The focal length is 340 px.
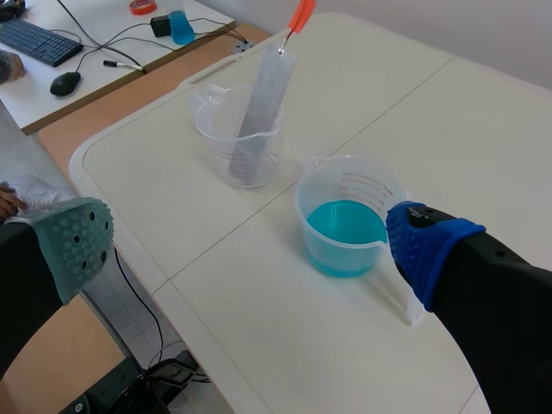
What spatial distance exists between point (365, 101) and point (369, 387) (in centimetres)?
37.0

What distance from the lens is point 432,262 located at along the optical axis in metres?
0.091

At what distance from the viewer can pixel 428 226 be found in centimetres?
9.5

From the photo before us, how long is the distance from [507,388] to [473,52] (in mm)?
743

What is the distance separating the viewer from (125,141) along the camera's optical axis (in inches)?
18.44

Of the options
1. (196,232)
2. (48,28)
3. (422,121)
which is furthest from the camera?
(48,28)

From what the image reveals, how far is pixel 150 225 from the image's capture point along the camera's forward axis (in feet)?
1.269

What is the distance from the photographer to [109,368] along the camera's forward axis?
0.497 meters

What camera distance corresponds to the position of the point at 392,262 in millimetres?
339

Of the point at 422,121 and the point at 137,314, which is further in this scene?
the point at 137,314

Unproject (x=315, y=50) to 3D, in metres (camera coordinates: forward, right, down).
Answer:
(0.571, 0.059, -0.263)

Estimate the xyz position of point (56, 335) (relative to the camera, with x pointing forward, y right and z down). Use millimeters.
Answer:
(532, -358, 210)

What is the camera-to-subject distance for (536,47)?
1.865 feet

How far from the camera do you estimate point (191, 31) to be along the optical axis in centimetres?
103.7

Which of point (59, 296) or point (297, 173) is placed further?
point (297, 173)

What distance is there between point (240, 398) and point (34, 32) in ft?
4.498

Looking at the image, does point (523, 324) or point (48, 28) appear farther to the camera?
point (48, 28)

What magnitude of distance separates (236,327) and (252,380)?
0.048m

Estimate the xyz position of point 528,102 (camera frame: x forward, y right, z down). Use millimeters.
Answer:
(459, 341, -142)

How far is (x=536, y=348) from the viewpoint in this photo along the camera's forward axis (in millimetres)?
62

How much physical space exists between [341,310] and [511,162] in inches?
11.11

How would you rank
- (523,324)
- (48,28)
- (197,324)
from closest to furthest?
1. (523,324)
2. (197,324)
3. (48,28)

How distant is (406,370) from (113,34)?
1249mm
